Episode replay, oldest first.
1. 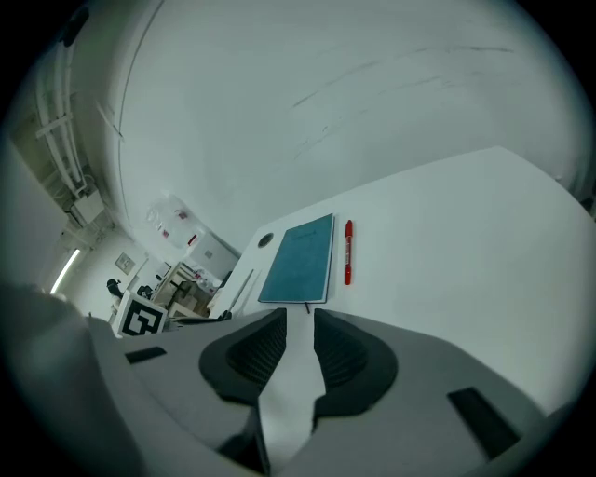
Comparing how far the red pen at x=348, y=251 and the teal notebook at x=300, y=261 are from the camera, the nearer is the red pen.
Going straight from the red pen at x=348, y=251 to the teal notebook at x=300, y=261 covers 0.10 m.
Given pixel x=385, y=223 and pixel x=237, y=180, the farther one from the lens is pixel x=237, y=180.
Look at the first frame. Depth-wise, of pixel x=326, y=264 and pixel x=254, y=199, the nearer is pixel x=326, y=264.
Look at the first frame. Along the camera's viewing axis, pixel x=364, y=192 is 0.34 m out.
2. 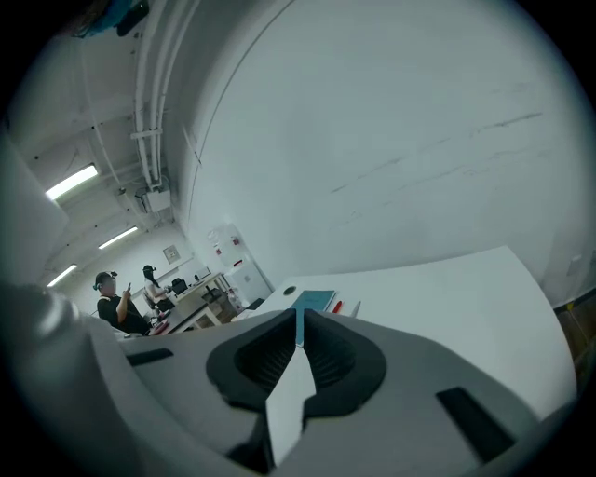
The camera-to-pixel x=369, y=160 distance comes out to 0.48 m.
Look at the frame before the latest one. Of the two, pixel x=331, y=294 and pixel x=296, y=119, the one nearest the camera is pixel x=331, y=294.
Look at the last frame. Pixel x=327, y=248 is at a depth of 0.80 m.
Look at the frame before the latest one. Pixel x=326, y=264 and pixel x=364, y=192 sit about 0.24 m from each other.
